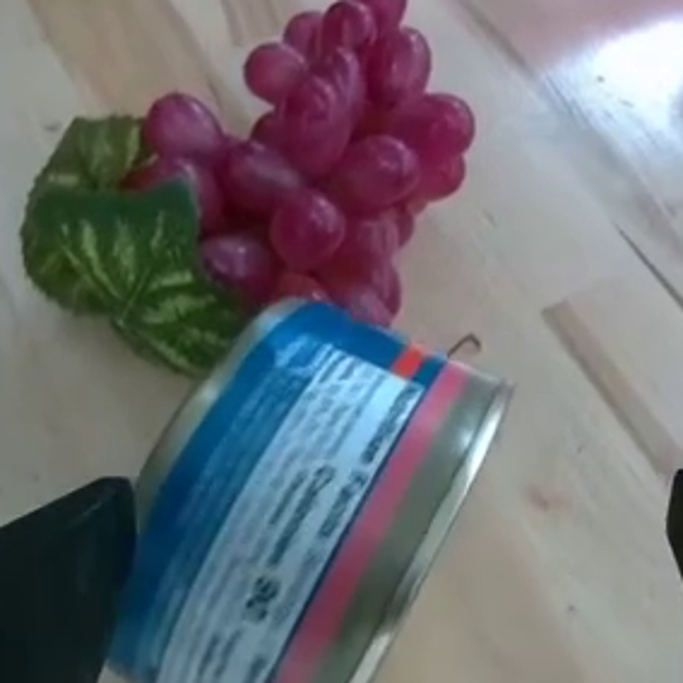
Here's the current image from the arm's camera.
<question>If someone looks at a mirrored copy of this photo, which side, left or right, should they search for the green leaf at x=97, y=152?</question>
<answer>Right</answer>
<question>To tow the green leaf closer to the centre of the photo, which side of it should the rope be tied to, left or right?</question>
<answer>Right</answer>
